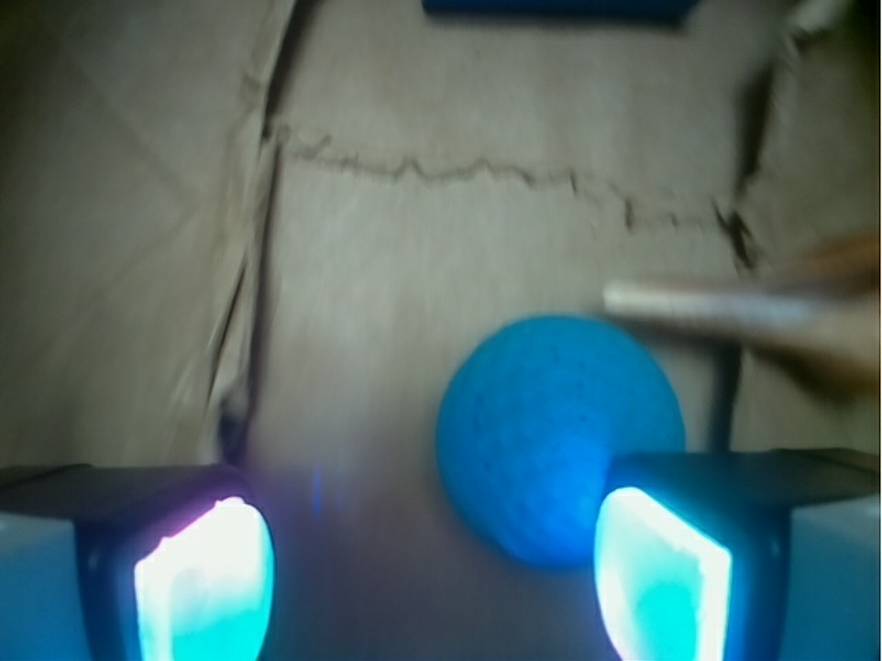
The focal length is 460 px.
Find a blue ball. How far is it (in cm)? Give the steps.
Position in the image: (558, 393)
Edges: (473, 526), (630, 338)
Size in the image = √((630 - 473)² + (526 - 338)²) = 245 px
Physical size ≈ 4.4 cm
Depth = focal length · physical size / size in the image = 460 · 4.4 / 245 = 8.3 cm
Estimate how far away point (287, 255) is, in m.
0.087
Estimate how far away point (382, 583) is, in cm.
8.9
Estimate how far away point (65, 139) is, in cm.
8.2
